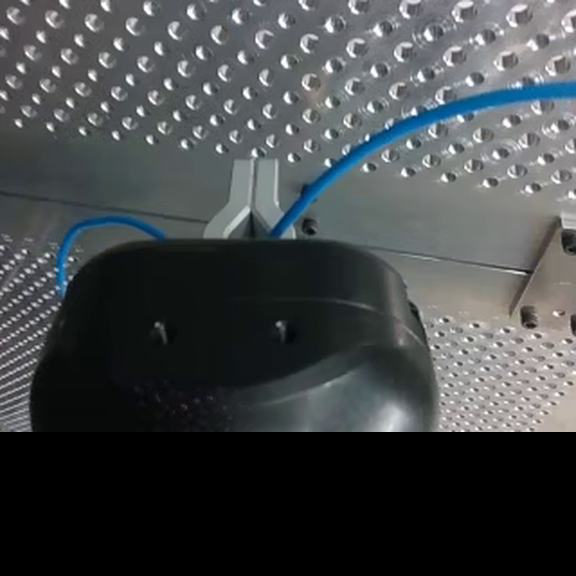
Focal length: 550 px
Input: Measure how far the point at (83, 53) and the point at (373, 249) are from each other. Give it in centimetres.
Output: 19cm
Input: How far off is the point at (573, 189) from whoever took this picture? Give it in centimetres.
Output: 26cm
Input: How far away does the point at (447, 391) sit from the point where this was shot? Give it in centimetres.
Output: 46cm
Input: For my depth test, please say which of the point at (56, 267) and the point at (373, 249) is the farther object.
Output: The point at (56, 267)
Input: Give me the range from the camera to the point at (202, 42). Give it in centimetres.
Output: 24cm
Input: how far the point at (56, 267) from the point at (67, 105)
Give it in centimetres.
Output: 19cm
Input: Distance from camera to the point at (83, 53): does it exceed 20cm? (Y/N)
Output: Y
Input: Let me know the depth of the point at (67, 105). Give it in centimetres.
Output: 29cm
